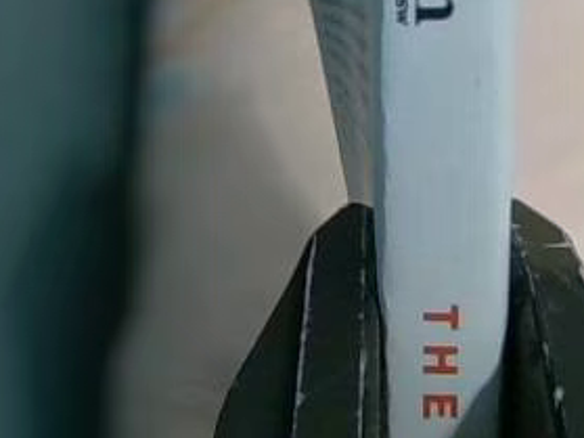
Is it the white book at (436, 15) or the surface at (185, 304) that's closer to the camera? white book at (436, 15)
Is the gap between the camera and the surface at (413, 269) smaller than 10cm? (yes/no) Yes
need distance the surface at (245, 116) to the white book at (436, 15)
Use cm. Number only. 28.7
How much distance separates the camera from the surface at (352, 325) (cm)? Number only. 7.9
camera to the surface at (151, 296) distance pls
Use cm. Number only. 34.0
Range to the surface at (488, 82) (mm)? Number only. 71
